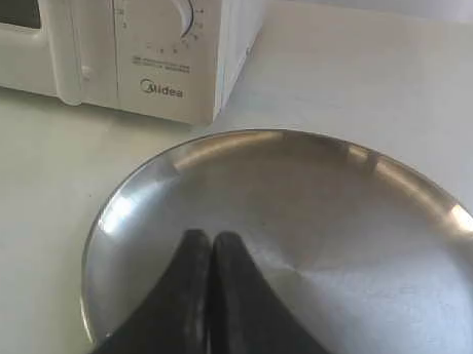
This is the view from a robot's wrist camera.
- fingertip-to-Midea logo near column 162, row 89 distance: 31.0 centimeters
